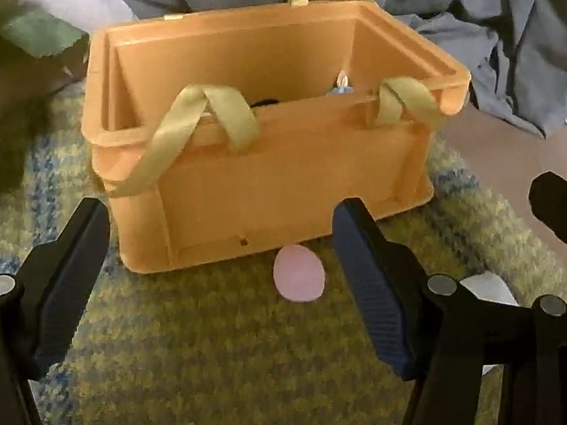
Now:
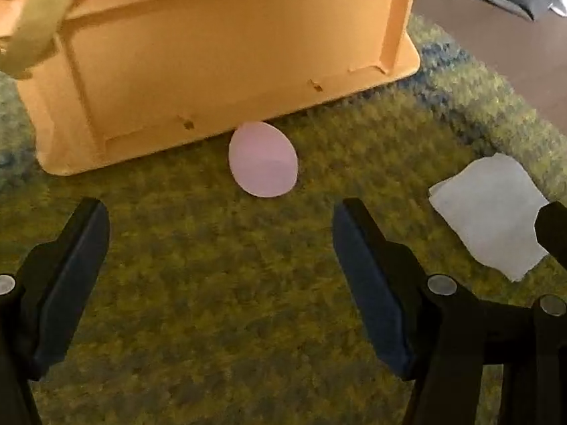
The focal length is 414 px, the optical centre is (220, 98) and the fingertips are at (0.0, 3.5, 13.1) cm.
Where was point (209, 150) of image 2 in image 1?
[257, 262]
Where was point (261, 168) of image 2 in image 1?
[297, 279]
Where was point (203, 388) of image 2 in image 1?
out of view
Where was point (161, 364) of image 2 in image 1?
[211, 417]
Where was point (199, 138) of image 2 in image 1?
[251, 253]
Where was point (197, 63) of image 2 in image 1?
[255, 199]
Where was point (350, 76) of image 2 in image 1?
[374, 206]
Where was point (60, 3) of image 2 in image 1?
[163, 166]
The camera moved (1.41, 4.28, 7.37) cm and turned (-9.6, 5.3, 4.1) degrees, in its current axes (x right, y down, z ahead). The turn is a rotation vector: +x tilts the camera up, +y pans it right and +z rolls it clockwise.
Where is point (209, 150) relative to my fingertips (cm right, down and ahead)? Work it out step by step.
In image 1: (257, 262)
Lens distortion: too large to triangulate
Depth by eye ≈ 25.9 cm
Right of the camera = (x − centre x) × depth ÷ focal length = (209 − 220) × 25.9 ÷ 414 = -0.7 cm
Down from the camera = (y − centre y) × depth ÷ focal length = (150 − 98) × 25.9 ÷ 414 = 3.3 cm
From the fingertips = (right, down, depth) − fingertips = (-0.7, 3.3, 25.9) − (0.0, 3.5, 13.1) = (-0.7, -0.2, 12.8) cm
Between the fingers? no
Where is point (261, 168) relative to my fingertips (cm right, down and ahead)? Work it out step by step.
In image 1: (297, 279)
Lens distortion: too large to triangulate
Depth by eye ≈ 21.4 cm
Right of the camera = (x − centre x) × depth ÷ focal length = (261 − 220) × 21.4 ÷ 414 = 2.1 cm
Down from the camera = (y − centre y) × depth ÷ focal length = (168 − 98) × 21.4 ÷ 414 = 3.6 cm
From the fingertips = (right, down, depth) − fingertips = (2.1, 3.6, 21.4) − (0.0, 3.5, 13.1) = (2.1, 0.1, 8.3) cm
Between the fingers? no
